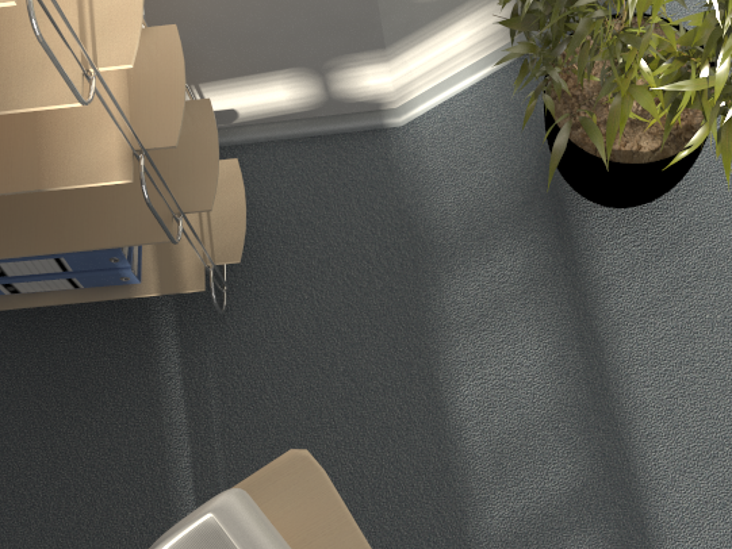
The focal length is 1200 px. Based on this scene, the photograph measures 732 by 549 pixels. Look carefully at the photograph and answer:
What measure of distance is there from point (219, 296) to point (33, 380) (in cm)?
43

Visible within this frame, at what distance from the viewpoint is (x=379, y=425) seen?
240 centimetres

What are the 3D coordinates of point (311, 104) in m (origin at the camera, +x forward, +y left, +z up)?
(2.59, 0.12, 0.37)

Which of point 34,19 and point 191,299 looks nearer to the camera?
point 34,19

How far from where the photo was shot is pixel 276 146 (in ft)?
8.71

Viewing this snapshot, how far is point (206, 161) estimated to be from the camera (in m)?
2.22

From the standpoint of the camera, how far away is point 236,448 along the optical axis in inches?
95.0

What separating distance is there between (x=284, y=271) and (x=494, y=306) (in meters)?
0.45

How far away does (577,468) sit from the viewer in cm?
232

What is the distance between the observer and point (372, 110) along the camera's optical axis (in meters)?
2.63

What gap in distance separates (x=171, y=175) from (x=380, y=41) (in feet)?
1.65

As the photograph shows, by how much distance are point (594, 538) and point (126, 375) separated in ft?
3.29

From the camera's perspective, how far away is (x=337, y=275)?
2.53 m

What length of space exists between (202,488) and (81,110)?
0.81 meters

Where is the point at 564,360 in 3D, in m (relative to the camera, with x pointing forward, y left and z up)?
(2.40, -0.40, -0.17)

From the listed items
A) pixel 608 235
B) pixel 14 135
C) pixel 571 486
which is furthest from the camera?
pixel 608 235

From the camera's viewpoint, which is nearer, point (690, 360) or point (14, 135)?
point (14, 135)

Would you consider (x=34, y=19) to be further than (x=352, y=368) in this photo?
No

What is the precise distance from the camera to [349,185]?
260cm

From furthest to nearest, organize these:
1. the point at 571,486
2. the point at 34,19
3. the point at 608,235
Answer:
the point at 608,235 → the point at 571,486 → the point at 34,19

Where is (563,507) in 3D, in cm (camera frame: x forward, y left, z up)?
(230, -38, -45)

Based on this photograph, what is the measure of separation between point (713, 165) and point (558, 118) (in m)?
0.46

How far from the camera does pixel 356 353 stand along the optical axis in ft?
8.06
